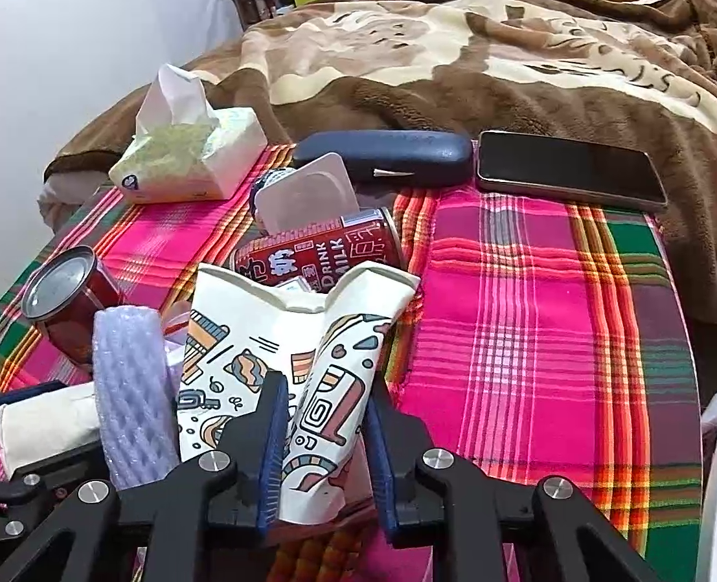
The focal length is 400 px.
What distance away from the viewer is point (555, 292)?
20.7 centimetres

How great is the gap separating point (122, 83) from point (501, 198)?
172.2cm

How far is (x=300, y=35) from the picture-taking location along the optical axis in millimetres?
926

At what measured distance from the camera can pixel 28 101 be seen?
3.029 feet

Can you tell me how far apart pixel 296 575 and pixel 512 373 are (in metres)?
0.133

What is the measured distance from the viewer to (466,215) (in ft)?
0.849

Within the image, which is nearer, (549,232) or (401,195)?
(549,232)

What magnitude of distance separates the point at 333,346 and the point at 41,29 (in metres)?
1.668

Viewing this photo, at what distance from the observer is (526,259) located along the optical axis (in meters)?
0.226

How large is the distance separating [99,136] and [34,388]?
1.942 feet

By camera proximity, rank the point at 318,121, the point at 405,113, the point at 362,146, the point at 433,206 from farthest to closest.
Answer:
1. the point at 318,121
2. the point at 405,113
3. the point at 362,146
4. the point at 433,206

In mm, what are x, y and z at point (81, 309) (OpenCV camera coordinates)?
(-127, 9, 152)

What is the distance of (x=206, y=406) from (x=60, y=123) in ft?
5.157

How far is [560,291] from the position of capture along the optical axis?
8.13 inches

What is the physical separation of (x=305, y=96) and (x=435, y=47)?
326 millimetres

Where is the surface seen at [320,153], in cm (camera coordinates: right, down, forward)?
(-2.9, -11.1, 30.9)

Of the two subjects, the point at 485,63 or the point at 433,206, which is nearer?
the point at 433,206

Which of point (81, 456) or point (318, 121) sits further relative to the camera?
point (318, 121)

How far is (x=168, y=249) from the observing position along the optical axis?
29.8 cm

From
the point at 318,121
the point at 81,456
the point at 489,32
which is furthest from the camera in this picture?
the point at 489,32

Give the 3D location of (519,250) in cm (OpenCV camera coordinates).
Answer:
(10.0, -2.4, 23.2)

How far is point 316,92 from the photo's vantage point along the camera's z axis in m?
0.581

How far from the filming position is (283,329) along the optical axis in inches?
5.62
